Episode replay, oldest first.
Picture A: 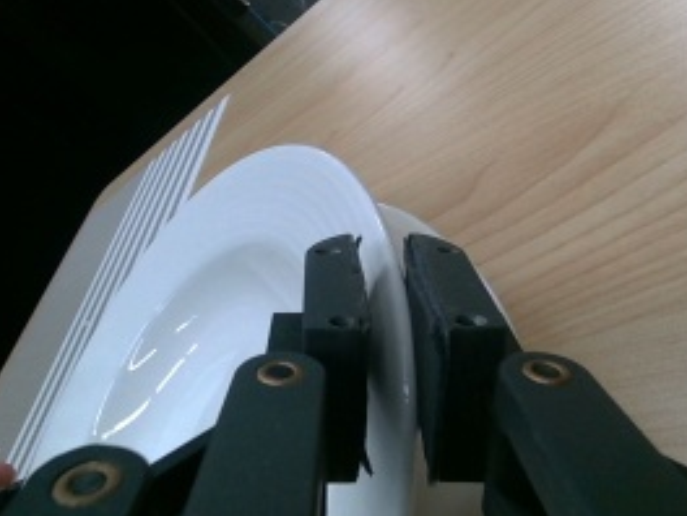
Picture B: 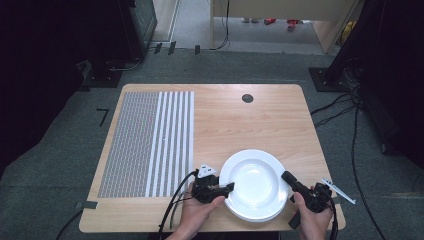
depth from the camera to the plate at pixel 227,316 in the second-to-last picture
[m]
0.213 m
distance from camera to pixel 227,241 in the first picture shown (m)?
0.205 m
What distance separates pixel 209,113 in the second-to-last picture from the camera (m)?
0.586 m
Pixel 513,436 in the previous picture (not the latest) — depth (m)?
0.067 m
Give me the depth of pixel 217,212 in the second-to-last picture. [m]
0.206 m
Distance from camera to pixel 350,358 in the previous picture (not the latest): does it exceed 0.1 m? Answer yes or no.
no
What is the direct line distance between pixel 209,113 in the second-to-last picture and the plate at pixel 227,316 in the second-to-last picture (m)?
0.422 m
